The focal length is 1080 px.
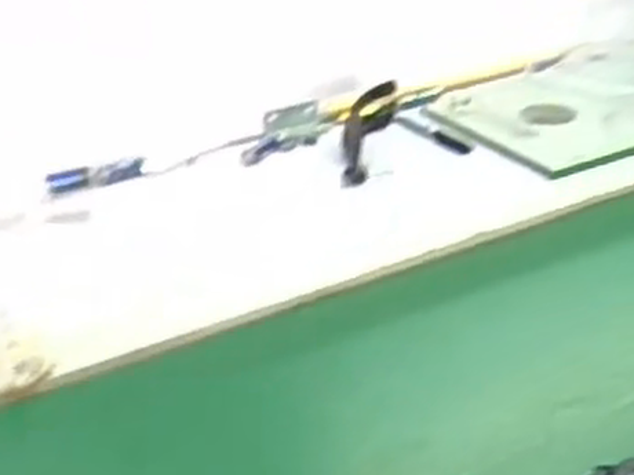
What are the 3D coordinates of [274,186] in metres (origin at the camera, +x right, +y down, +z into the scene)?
(-0.035, -0.044, 0.954)

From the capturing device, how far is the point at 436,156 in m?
0.978

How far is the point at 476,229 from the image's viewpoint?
0.874 m

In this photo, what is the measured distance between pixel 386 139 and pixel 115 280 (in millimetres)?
315

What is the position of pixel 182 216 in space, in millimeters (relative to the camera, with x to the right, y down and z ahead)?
(-111, -16, 919)

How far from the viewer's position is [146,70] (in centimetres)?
100.0

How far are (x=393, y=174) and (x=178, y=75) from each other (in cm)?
21.9

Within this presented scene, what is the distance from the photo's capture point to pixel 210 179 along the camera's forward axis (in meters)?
0.977

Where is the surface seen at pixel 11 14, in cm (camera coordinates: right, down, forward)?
(-24.9, -18.2, 93.5)

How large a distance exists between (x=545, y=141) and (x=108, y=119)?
1.297 ft

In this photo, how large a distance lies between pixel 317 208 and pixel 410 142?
14.1cm

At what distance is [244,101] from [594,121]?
0.333 meters

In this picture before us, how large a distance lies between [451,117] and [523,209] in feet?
0.655

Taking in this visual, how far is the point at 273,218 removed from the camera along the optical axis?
35.73 inches

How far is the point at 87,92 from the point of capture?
3.225 feet

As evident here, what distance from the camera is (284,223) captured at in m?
0.899

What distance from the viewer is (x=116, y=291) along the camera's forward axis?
805mm

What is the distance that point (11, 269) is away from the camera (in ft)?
2.763

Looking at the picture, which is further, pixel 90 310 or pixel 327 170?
pixel 327 170
